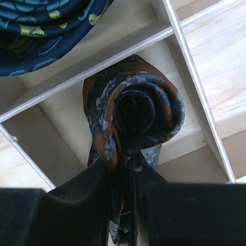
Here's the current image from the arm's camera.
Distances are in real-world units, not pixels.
A straight line from point 229,89 to point 146,42 would be 9.2 centimeters long.
The direct distance between point 45,37 and point 237,57 works out to 12.9 centimeters.
In this image, the depth of point 0,181 is roughly 20.5 centimeters.
From where the picture was taken, point 129,52 is about 10.9 centimeters away.
The distance between the lens and point 146,42 is 10.7 centimeters.
